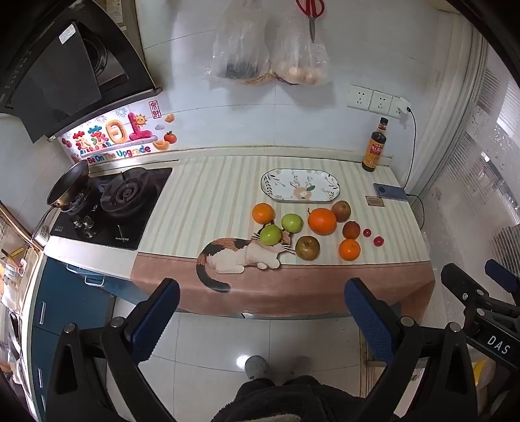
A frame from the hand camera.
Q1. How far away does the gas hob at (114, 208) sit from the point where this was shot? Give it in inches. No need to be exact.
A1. Somewhere near 24 inches.

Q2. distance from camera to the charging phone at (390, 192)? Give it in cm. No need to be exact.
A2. Around 66 centimeters.

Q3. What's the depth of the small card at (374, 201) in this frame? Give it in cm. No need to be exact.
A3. Around 64 centimeters.

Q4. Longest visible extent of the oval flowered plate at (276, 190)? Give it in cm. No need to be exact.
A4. It measures roughly 28 centimeters.

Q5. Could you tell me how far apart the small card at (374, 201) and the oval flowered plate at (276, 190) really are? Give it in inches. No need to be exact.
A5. Around 14 inches.

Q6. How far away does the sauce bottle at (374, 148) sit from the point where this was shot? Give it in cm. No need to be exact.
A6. It's roughly 65 centimeters from the lens.

